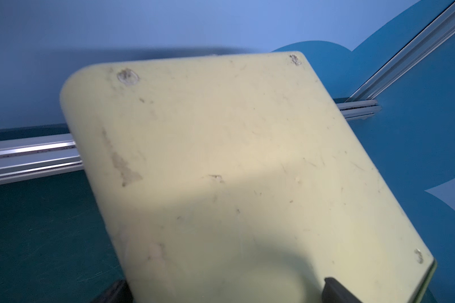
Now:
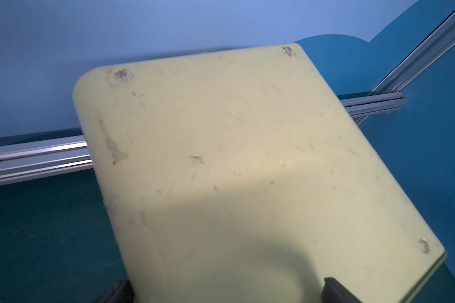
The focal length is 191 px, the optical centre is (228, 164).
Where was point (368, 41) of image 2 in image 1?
[352, 49]
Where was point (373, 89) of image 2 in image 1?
[350, 96]
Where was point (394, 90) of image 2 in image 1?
[369, 97]
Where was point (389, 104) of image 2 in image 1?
[365, 110]
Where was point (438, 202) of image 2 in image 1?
[405, 200]
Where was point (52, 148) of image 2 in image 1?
[17, 150]
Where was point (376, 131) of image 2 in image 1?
hidden
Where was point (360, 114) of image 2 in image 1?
hidden
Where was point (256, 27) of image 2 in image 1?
[250, 29]
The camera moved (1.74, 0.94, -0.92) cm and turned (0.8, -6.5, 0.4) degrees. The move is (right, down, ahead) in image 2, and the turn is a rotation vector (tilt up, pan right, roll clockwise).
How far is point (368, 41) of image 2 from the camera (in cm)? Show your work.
In image 1: (352, 49)
Lens distortion: small, but non-square pixels can throw off triangulation
Depth by eye ≈ 34.3 cm
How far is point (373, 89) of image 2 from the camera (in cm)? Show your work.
In image 1: (350, 96)
Lens distortion: small
Corrected for the turn = (350, 96) rotated by (-0.8, 6.5, -0.4) degrees = (382, 92)
Disparity in x = 382 − 373 = 9 px, too small to triangulate
Depth by eye ≈ 49.8 cm
